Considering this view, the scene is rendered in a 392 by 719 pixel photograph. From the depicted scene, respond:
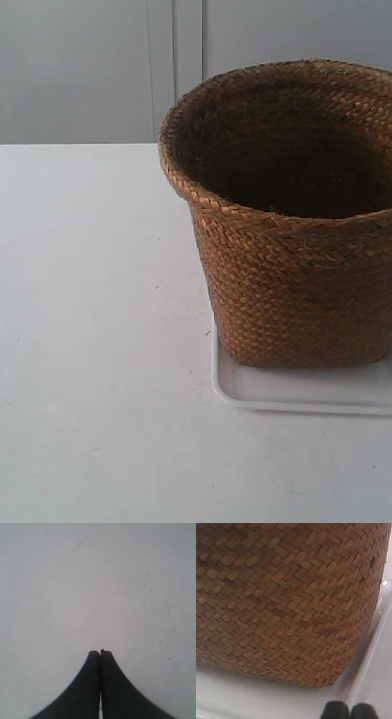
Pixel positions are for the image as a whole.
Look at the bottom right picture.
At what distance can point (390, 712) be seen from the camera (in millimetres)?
337

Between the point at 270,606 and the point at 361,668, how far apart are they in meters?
0.128

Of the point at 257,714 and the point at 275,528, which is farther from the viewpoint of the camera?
the point at 257,714

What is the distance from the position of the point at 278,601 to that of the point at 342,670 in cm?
9.9

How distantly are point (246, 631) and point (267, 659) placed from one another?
1.25 inches

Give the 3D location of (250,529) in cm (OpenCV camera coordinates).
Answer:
(-2.5, -5.4, 25.1)

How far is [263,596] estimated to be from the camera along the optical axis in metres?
0.285

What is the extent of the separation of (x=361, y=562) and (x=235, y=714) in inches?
6.23

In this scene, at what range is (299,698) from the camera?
0.354 metres

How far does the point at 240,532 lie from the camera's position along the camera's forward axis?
0.254 meters

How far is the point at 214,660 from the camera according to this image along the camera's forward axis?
0.352m

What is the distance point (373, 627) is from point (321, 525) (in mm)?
199

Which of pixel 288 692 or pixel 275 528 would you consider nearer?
pixel 275 528

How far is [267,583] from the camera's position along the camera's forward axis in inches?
10.93

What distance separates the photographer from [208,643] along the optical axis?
1.105 ft

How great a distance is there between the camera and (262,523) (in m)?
0.248

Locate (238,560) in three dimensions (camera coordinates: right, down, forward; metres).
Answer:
(-0.034, -0.038, 0.269)

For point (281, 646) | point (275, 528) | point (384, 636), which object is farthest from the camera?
point (384, 636)

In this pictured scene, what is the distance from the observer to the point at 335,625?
311 millimetres

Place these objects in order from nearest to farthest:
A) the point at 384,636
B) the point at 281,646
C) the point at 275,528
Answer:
the point at 275,528
the point at 281,646
the point at 384,636

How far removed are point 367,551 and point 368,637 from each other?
14.1 centimetres

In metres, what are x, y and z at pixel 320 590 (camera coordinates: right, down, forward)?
(0.018, -0.021, 0.285)

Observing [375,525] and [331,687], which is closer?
[375,525]
